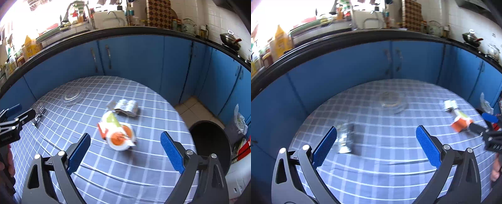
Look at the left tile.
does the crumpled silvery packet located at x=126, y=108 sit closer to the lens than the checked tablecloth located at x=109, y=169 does no
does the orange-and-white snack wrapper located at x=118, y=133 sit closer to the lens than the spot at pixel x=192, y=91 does yes
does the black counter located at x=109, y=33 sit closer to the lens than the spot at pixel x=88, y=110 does no
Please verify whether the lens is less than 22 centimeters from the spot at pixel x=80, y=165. yes
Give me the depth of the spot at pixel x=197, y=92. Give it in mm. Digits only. 1005
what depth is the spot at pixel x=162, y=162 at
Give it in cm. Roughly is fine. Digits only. 13
